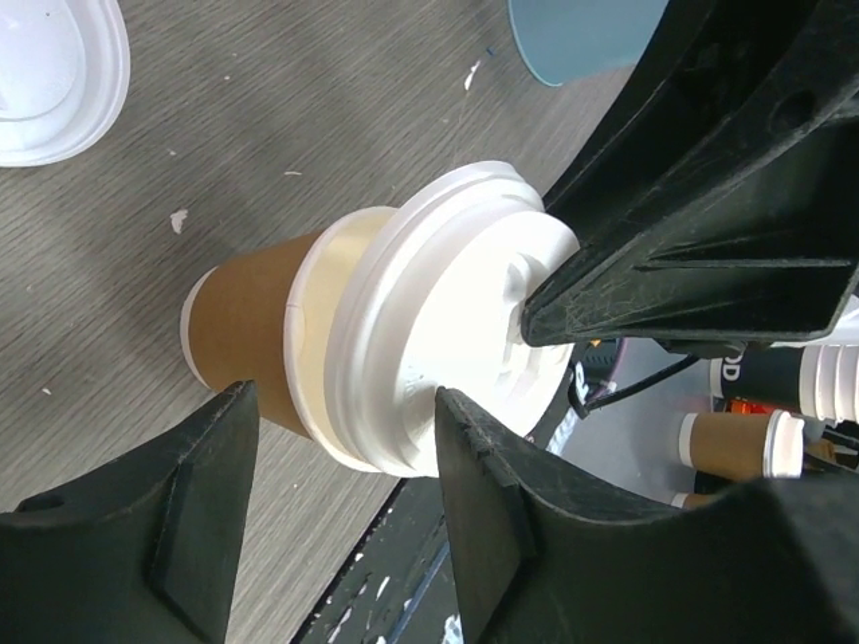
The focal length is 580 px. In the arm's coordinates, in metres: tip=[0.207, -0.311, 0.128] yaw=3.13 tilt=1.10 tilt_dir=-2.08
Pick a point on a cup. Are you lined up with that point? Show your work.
Cup: at (243, 324)
Going straight down, the gripper lands at: (344, 394)
Gap right in the picture ≈ 0.003 m
Gap up in the picture ≈ 0.020 m
Picture right, in the arm's axes = (cos(yaw), sin(yaw)) = (cos(3.13), sin(3.13)) = (-1.000, 0.012)
Picture up, in the arm's axes = (-sin(yaw), cos(yaw)) = (-0.012, -1.000)
Move = gap right × picture right + gap up × picture up = 0.003 × (-1.000, 0.012) + 0.020 × (-0.012, -1.000) = (-0.003, -0.020) m
New position = tip + move = (0.207, -0.311) + (-0.003, -0.020) = (0.204, -0.331) m
Distance to move = √((-0.003)² + (-0.020)²) = 0.02022 m
Lined up (within 0.02 m)? 0.02022 ≥ 0.02, so no
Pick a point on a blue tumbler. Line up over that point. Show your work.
Blue tumbler: at (579, 32)
Going straight down, the gripper lands at: (344, 394)
Gap right in the picture ≈ 0.268 m
Gap up in the picture ≈ 0.223 m
Picture right, in the arm's axes = (cos(yaw), sin(yaw)) = (cos(3.13), sin(3.13)) = (-1.000, 0.012)
Picture up, in the arm's axes = (-sin(yaw), cos(yaw)) = (-0.012, -1.000)
Move = gap right × picture right + gap up × picture up = 0.268 × (-1.000, 0.012) + 0.223 × (-0.012, -1.000) = (-0.271, -0.220) m
New position = tip + move = (0.207, -0.311) + (-0.271, -0.220) = (-0.064, -0.531) m
Distance to move = √((-0.271)² + (-0.220)²) = 0.349 m
Lined up already (within 0.02 m)? 0.349 ≥ 0.02, so no
